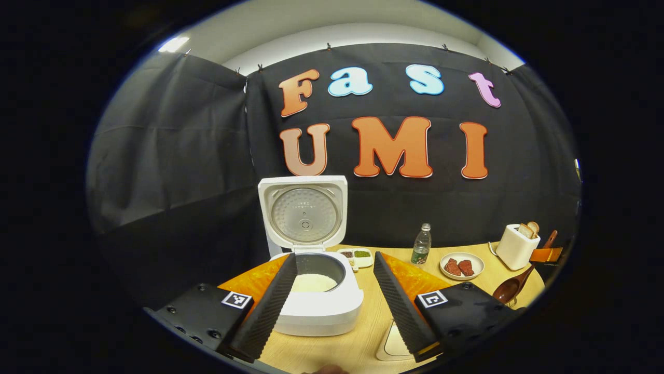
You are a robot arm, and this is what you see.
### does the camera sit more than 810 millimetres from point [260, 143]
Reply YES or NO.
YES

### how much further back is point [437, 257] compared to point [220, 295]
The depth of point [437, 257] minus the depth of point [220, 295] comes out to 530 millimetres.

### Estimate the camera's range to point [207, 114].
In camera coordinates, point [207, 114] has a depth of 655 millimetres.

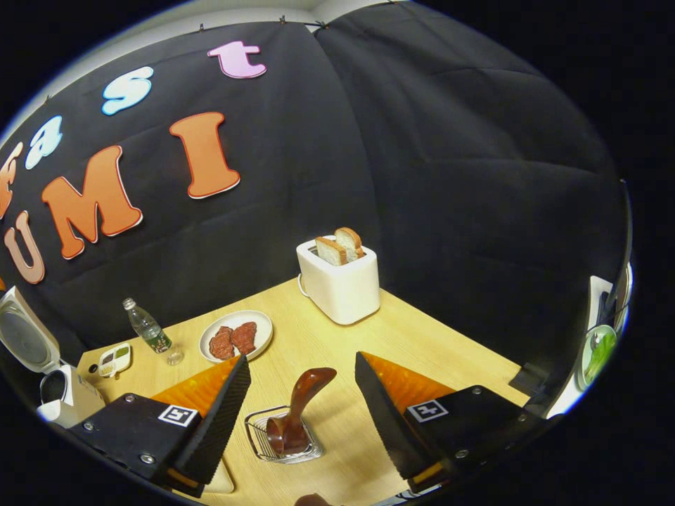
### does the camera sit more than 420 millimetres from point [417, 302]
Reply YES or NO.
YES

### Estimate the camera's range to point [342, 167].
In camera coordinates, point [342, 167] has a depth of 705 millimetres.

